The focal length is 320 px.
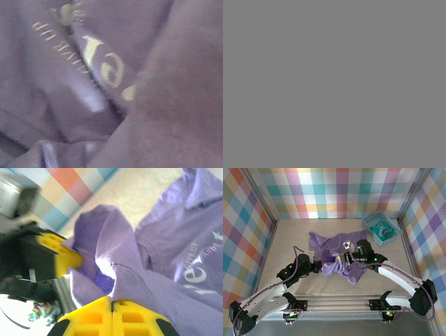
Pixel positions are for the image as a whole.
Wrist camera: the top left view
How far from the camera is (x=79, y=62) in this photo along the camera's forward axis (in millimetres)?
270

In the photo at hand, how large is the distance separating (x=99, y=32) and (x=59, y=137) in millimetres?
112

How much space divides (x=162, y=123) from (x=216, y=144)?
0.014 m

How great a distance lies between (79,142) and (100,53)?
0.243ft

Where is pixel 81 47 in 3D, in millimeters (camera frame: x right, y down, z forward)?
(-24, -30, 271)

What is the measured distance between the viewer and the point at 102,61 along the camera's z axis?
263 millimetres

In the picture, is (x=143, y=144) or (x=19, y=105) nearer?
(x=143, y=144)

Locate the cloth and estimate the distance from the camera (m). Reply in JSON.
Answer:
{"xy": [17, 57], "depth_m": 0.273}

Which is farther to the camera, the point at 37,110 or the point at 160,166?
the point at 37,110

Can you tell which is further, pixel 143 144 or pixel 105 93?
pixel 105 93

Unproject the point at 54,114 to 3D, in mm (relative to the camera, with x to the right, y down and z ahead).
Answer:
(-44, 25, 258)

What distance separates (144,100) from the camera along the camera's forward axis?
0.249 ft

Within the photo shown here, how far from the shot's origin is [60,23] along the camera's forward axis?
0.297m

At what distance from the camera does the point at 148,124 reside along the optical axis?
7.3cm

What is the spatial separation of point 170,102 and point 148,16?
0.976 feet

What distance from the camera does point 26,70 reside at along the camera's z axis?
27.3 cm

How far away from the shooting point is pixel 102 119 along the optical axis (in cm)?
26.2

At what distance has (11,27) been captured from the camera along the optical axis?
0.280 meters
